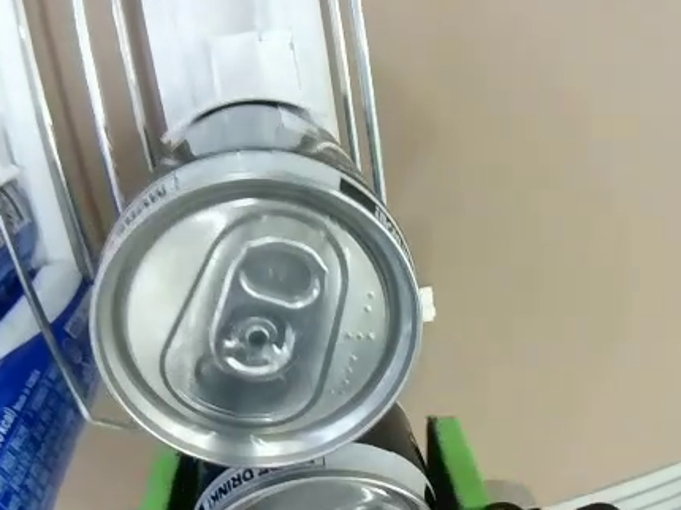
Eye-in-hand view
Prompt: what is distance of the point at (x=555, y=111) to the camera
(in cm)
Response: 23.4 cm from the camera.

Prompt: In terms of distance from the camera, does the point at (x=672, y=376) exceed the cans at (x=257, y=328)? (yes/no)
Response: yes

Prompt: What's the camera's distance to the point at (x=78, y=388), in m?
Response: It's 0.170 m away.

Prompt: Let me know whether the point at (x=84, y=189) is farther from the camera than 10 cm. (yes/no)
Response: yes

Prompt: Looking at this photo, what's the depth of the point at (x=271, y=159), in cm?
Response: Approximately 8.5 cm.

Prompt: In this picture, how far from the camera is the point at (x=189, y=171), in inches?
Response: The point at (x=189, y=171) sits about 3.3 in away.

